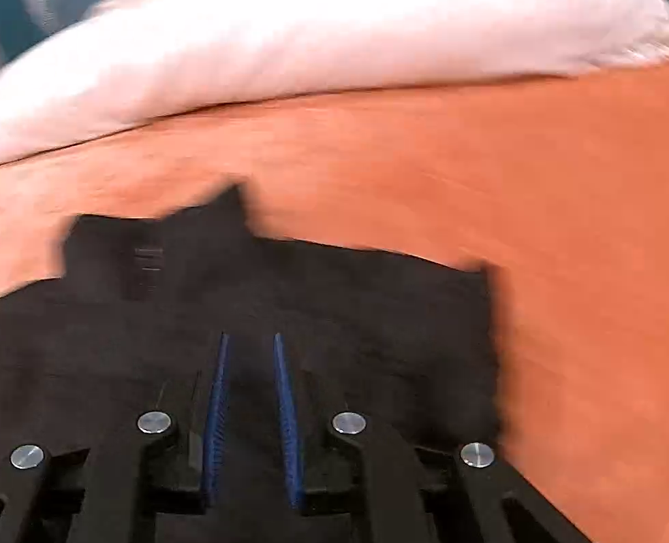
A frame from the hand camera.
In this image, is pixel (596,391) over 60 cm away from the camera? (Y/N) N
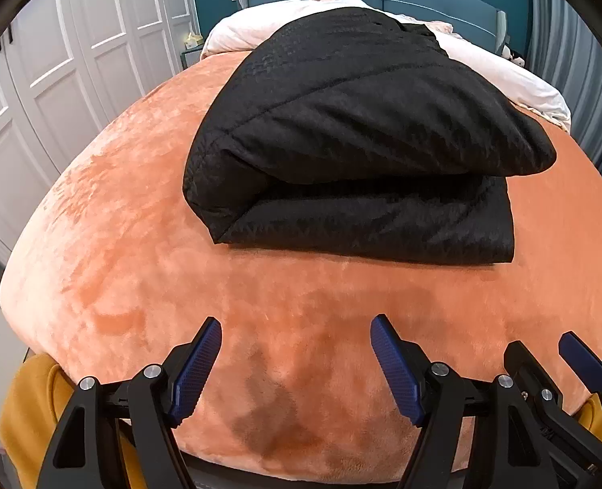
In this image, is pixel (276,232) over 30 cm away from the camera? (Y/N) N
